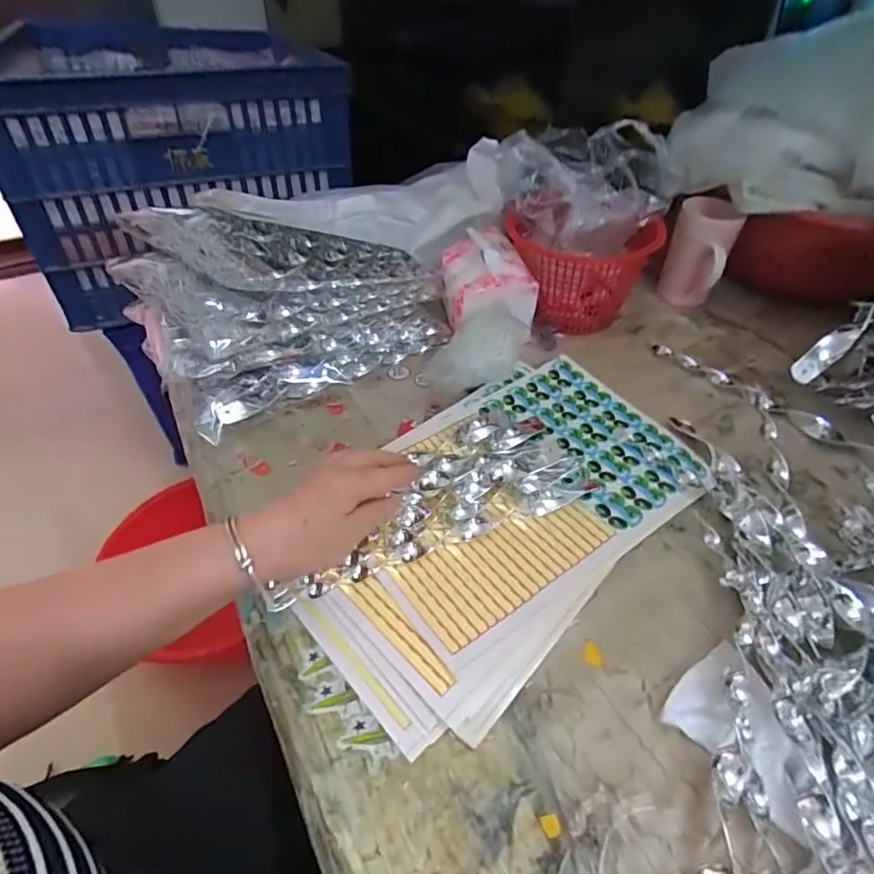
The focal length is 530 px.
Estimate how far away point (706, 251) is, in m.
0.69
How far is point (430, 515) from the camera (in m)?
0.45
